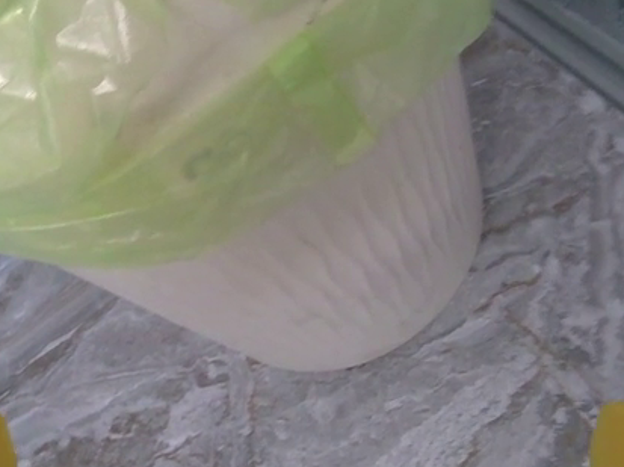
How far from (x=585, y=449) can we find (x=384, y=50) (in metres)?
0.247

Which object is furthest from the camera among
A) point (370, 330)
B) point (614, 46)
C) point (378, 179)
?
point (614, 46)

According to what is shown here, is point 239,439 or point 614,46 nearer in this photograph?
point 239,439

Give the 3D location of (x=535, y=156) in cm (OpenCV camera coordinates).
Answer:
(14.8, -5.1, 39.3)

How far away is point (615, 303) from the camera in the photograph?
0.332 metres

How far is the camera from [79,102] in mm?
125

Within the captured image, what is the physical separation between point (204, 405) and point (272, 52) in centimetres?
31.2

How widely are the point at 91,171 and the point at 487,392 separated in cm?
27.1

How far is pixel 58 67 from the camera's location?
12.1 centimetres

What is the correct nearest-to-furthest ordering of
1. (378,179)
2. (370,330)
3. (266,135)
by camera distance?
(266,135), (378,179), (370,330)

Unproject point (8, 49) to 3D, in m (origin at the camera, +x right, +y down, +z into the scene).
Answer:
(-0.063, -0.038, 0.118)

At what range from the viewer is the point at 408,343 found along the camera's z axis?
14.45 inches

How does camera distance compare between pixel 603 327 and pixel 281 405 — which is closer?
pixel 603 327

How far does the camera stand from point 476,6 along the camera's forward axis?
17.7cm

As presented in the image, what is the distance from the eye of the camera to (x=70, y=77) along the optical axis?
0.401 ft

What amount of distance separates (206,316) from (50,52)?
171mm

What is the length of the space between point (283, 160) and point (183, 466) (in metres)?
0.293

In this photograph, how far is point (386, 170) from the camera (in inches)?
8.86

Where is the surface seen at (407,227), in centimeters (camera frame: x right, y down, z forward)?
(4.3, -0.3, 27.0)

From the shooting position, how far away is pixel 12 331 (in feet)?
1.668

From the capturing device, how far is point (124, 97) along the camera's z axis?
0.129 m

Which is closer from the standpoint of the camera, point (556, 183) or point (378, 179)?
point (378, 179)

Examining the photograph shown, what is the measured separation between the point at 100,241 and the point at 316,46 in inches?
3.07
